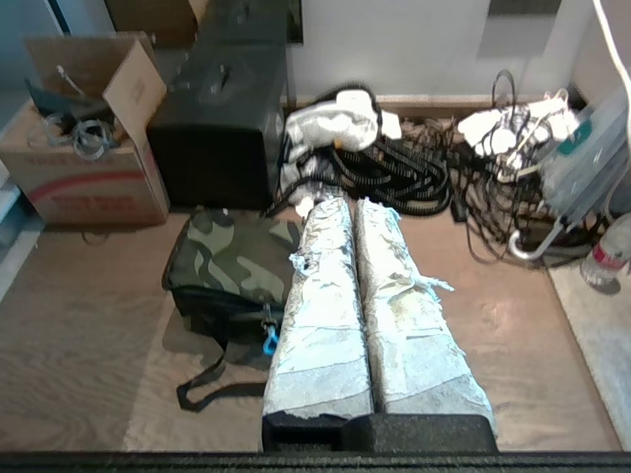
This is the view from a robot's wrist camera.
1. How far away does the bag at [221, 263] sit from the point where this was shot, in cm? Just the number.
74.0
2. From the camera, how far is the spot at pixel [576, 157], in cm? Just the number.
80.6
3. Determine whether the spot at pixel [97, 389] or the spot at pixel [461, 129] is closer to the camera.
spot at pixel [97, 389]
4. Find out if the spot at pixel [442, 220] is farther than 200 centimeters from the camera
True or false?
false
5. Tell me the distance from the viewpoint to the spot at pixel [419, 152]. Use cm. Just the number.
117.6
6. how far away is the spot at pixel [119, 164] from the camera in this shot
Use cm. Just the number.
88.8
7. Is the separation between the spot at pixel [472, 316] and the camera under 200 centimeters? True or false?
true
